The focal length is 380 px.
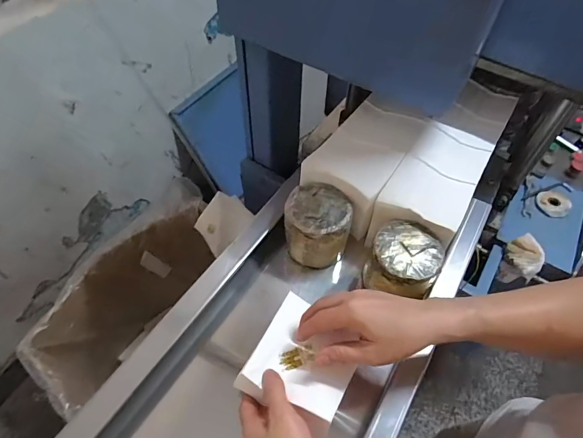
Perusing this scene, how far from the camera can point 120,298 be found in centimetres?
90.2

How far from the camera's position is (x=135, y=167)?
1366 mm

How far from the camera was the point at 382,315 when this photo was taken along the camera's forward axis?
371 mm

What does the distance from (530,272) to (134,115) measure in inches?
47.45

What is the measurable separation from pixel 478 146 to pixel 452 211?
121 millimetres

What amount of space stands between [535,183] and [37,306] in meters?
1.503

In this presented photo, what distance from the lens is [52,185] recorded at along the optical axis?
3.699 feet

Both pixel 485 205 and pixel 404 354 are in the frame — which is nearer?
pixel 404 354

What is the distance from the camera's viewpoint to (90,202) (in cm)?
126.4

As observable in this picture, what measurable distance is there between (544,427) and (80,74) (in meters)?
1.244

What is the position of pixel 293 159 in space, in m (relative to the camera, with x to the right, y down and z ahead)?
(0.008, -0.163, 1.029)

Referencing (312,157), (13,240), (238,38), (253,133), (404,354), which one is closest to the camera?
(404,354)

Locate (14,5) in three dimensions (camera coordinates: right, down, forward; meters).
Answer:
(-0.609, -0.472, 0.887)

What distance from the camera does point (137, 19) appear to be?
3.705 feet

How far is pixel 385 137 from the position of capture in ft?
1.912

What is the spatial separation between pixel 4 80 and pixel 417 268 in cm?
100.5

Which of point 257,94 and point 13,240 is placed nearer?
point 257,94

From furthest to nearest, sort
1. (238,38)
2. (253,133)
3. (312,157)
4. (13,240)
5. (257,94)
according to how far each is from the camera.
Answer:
(13,240) > (253,133) > (257,94) > (238,38) > (312,157)

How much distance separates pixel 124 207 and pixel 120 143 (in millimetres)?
251

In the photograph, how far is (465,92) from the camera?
0.675 meters

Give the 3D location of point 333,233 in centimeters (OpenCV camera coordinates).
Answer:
(6.0, 2.1, 51.4)

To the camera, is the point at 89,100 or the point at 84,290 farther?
the point at 89,100

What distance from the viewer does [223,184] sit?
4.942 ft
